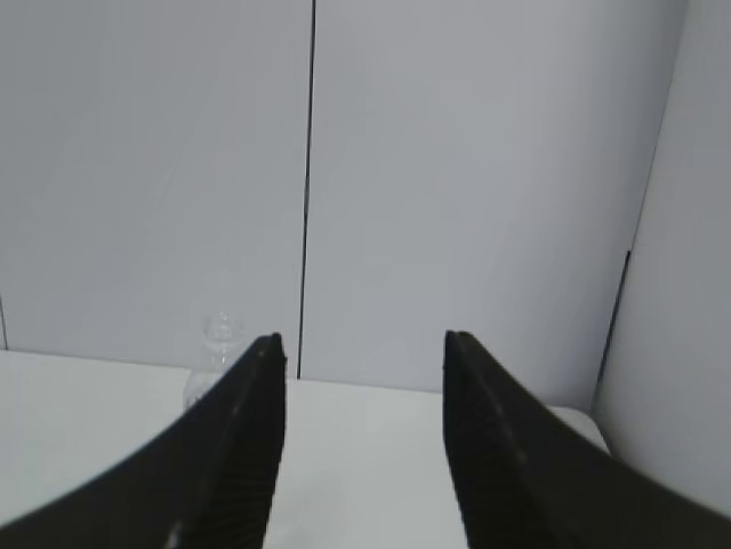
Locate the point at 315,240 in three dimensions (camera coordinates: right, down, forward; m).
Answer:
(-0.062, -0.016, 0.668)

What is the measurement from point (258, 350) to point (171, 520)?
4.9 cm

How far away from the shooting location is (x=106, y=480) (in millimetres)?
70

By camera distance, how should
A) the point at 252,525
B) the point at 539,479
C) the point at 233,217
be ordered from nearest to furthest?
the point at 539,479 → the point at 252,525 → the point at 233,217

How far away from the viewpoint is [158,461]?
2.91 inches

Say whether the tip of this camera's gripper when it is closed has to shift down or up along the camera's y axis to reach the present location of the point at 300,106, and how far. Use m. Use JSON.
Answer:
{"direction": "up", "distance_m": 0.185}

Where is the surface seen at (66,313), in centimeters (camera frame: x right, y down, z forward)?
(-38.2, 7.6, 71.7)

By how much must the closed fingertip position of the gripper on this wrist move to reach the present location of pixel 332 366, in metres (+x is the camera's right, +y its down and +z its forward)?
(-0.045, 0.122, 0.614)

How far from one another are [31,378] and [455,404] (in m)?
0.725

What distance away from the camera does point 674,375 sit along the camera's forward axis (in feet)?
1.875

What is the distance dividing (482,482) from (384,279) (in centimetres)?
59.6

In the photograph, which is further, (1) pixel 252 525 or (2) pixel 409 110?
(2) pixel 409 110

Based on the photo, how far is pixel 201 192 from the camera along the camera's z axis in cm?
64.9

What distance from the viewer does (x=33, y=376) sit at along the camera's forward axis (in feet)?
2.249

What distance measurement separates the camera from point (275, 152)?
62.8cm

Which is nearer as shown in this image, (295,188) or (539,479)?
(539,479)

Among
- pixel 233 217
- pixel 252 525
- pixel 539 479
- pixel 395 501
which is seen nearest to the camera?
pixel 539 479

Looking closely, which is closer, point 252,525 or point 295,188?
point 252,525

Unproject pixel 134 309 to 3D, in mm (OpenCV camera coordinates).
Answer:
(-295, 70, 712)

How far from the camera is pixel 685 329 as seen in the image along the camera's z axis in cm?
55.5

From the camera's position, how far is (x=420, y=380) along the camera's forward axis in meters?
0.738

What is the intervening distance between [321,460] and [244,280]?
0.758ft

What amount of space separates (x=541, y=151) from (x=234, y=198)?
1.157ft

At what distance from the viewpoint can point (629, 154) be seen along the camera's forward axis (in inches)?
24.76

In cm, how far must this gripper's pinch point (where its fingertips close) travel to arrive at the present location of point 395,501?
48.9

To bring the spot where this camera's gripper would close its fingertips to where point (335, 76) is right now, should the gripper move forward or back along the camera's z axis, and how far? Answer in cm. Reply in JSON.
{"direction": "forward", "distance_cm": 47.8}

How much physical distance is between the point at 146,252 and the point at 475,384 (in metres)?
0.653
